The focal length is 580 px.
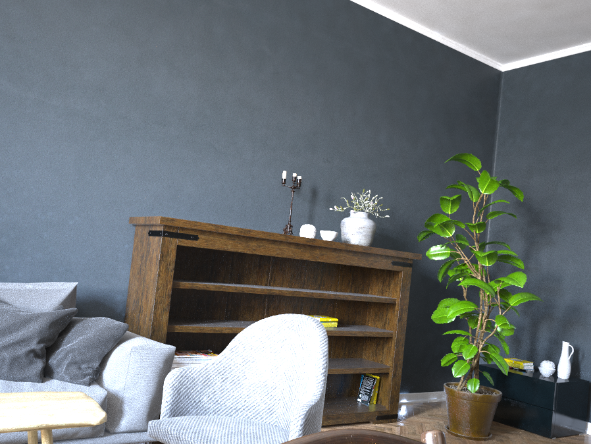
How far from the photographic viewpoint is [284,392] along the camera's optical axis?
6.92 feet

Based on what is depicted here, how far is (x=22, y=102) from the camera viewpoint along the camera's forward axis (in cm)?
302

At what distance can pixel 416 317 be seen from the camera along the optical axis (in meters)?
4.68

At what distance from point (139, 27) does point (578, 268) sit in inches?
141

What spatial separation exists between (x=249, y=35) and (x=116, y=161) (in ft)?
3.98

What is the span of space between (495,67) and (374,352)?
2.83 m

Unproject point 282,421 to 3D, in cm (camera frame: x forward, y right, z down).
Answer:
(209, -5, 72)

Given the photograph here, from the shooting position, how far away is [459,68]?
497 cm

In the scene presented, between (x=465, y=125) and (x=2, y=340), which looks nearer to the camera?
(x=2, y=340)

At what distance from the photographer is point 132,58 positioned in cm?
335

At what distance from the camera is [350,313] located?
4.22 meters

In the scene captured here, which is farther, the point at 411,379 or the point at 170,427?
the point at 411,379

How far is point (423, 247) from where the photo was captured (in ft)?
15.5

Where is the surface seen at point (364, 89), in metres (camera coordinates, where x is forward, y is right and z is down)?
(4.35, 0.51, -0.98)

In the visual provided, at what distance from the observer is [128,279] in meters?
3.33

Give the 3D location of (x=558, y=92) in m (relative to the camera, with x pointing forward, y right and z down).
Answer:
(4.82, 2.17, -1.07)

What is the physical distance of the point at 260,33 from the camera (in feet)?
12.6

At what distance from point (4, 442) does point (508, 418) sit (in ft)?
11.2

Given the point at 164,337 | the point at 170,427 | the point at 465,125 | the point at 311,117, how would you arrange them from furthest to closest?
the point at 465,125 → the point at 311,117 → the point at 164,337 → the point at 170,427

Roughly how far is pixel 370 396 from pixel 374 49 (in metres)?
2.54

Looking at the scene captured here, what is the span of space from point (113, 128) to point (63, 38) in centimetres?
51

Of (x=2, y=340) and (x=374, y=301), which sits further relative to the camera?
(x=374, y=301)

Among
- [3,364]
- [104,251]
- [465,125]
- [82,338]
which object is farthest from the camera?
[465,125]
